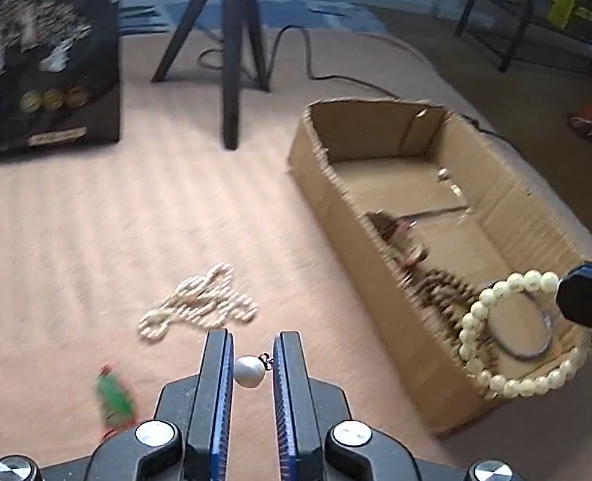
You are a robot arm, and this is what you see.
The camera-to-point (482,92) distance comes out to 151.8 centimetres.
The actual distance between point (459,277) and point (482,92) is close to 140.1 centimetres.
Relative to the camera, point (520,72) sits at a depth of 181.0 centimetres.
